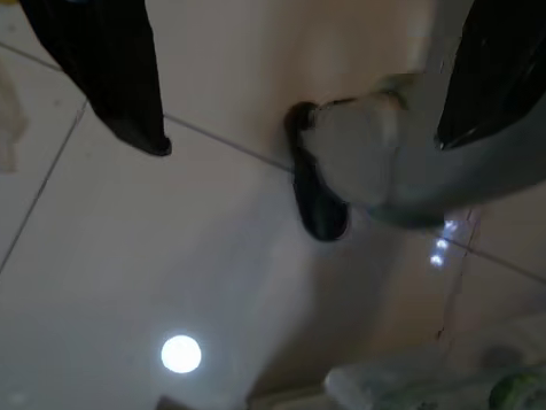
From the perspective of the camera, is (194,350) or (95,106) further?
(194,350)

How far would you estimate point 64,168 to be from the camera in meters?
0.598

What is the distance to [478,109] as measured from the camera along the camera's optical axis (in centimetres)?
9.5

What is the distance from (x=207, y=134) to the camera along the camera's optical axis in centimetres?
63.0

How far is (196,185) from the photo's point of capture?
2.033ft

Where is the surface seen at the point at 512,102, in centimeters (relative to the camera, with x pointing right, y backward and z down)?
(4.5, -8.6, -1.9)

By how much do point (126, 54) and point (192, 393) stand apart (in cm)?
58.0

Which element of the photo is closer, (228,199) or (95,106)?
(95,106)

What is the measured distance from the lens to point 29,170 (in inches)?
23.25

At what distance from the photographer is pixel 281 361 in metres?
0.605

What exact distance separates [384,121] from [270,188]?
0.352m

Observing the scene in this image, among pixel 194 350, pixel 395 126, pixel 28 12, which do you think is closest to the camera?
pixel 28 12

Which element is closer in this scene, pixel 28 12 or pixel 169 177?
pixel 28 12

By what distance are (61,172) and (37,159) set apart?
3.7cm

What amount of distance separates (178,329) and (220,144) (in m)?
0.256

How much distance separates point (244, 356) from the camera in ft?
1.971

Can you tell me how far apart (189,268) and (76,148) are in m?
0.222

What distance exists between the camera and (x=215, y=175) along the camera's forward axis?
625mm

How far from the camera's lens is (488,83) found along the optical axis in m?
0.091

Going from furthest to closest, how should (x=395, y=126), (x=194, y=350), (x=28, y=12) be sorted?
(x=194, y=350)
(x=395, y=126)
(x=28, y=12)

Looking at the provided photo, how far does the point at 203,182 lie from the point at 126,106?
54.0cm

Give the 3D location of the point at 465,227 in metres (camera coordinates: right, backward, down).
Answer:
(0.279, -0.665, 0.033)

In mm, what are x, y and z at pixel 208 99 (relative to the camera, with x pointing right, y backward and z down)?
(-91, -635, -147)
